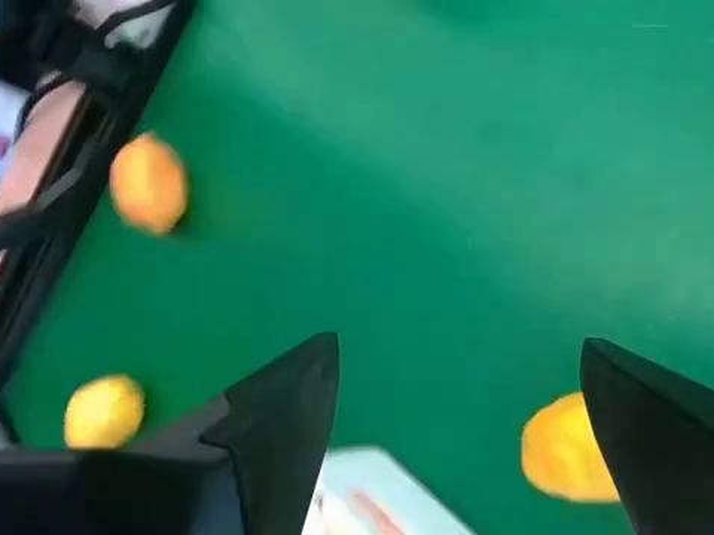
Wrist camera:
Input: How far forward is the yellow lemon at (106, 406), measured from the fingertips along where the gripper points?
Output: 20.7 centimeters.
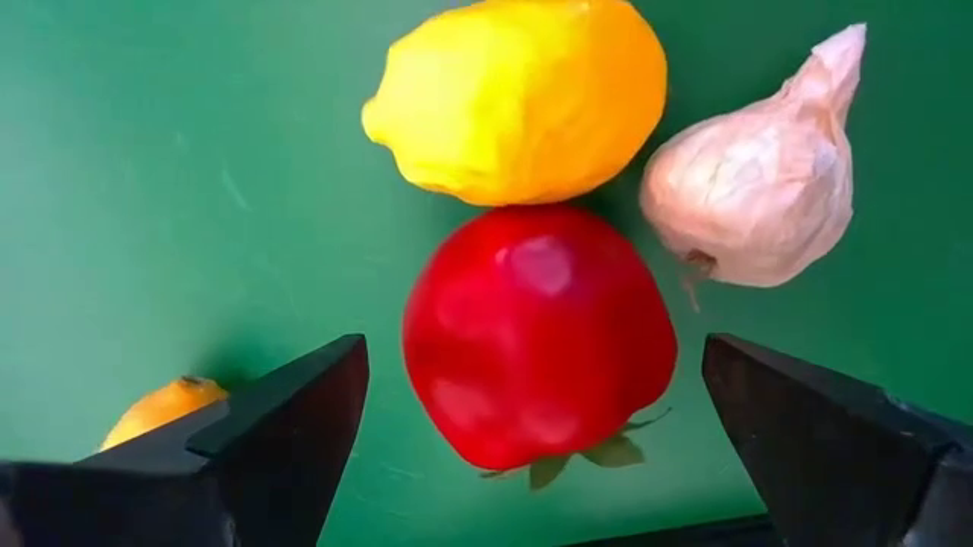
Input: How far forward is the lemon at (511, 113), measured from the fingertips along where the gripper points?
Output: 0.8 centimeters.
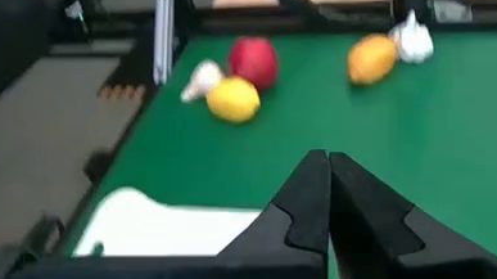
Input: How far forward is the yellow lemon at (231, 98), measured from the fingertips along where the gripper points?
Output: 37.7 centimeters.
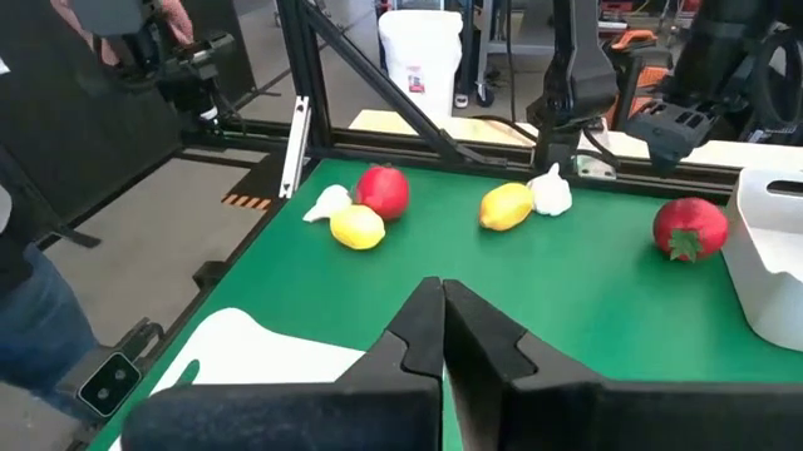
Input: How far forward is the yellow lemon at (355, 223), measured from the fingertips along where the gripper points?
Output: 34.9 centimeters.
